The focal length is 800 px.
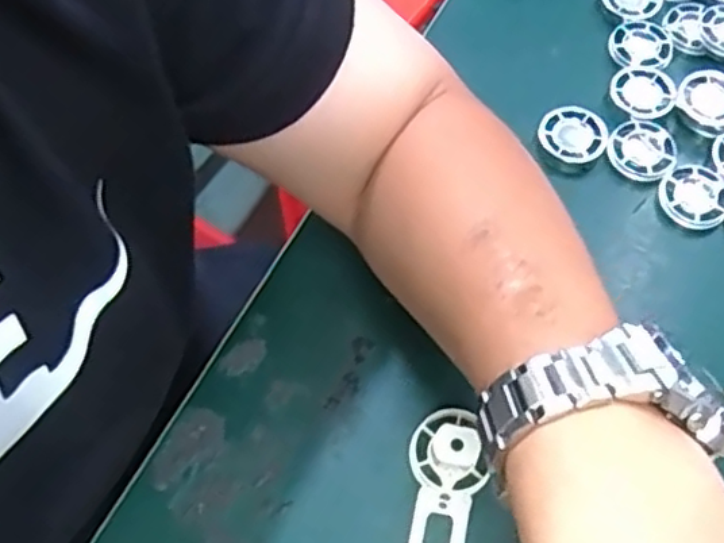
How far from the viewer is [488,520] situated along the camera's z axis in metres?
0.366

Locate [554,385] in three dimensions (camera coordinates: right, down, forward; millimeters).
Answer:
(56, 33, 228)

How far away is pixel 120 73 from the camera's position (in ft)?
0.847

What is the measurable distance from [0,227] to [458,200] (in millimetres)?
155

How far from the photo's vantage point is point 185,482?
390 mm

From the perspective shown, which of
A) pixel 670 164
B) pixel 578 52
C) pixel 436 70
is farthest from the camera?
pixel 578 52

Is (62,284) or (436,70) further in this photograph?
(436,70)

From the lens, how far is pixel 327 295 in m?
0.431

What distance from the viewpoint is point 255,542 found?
14.85 inches

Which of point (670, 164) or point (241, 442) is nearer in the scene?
point (241, 442)

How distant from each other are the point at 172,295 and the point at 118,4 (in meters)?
0.140

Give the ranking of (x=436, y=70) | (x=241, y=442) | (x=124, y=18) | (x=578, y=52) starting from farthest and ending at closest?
(x=578, y=52) → (x=241, y=442) → (x=436, y=70) → (x=124, y=18)

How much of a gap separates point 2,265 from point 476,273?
0.490 ft

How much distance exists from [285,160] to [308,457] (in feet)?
0.468

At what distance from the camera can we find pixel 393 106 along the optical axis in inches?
13.27

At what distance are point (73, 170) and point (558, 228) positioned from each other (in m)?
0.171

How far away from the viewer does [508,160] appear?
1.097 feet

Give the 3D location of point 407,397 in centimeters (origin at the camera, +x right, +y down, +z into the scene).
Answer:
(2.3, 6.2, 39.8)

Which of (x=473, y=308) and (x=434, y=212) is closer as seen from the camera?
(x=473, y=308)

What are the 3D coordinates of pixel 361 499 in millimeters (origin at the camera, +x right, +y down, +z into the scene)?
(1, 105, 379)

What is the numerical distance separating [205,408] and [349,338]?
7.7 centimetres

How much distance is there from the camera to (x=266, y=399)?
40.5cm

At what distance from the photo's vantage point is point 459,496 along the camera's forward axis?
1.226 ft
